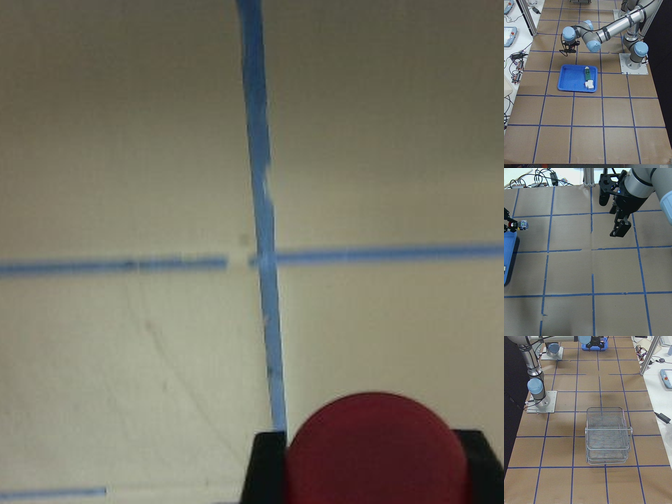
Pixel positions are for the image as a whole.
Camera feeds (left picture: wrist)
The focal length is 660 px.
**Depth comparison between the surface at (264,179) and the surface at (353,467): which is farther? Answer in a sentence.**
It's the surface at (264,179).

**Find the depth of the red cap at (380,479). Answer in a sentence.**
It's roughly 4.9 inches from the lens.

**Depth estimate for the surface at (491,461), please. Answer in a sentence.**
That's 5.4 inches.

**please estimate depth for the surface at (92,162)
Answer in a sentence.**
It's roughly 13.0 inches from the lens.

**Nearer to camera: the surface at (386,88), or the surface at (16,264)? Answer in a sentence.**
The closer one is the surface at (386,88).

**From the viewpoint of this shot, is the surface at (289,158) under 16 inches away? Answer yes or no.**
yes

